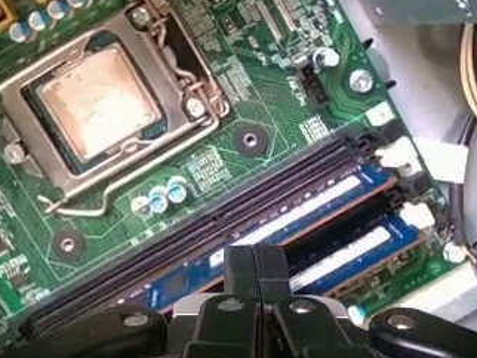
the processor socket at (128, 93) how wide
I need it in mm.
70 mm
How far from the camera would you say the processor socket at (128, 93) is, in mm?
197 mm
